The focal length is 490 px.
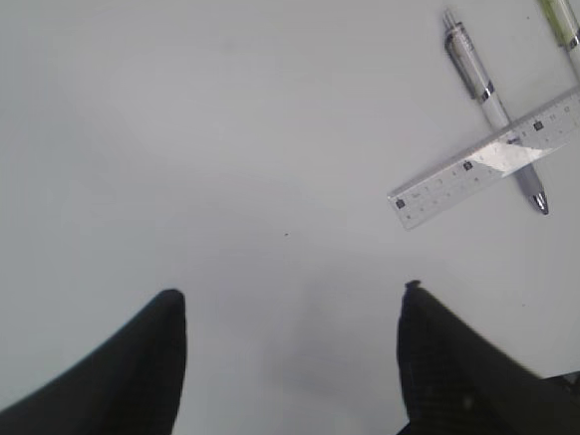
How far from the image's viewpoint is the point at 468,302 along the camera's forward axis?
13.17 inches

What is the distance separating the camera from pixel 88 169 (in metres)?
0.32

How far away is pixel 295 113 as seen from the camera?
0.32 metres

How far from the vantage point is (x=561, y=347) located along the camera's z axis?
1.115 feet

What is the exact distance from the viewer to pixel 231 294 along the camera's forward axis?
328mm

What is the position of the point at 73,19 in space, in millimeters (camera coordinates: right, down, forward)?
(-138, -126, 308)

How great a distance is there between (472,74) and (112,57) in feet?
0.76

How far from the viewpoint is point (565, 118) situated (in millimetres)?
314

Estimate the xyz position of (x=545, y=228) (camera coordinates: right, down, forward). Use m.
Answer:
(0.170, 0.007, 0.332)

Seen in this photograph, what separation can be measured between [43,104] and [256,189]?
14.7cm

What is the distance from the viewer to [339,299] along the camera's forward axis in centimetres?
33.1

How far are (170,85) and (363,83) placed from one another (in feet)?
0.41

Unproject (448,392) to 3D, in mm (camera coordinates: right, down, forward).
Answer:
(29, 32, 92)

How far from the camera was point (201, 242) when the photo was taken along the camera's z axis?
0.32 m

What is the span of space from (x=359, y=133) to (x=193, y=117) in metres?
0.11

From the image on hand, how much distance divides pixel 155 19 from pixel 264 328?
0.21 m

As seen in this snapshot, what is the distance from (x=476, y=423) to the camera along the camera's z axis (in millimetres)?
80

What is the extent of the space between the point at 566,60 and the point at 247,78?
0.686ft
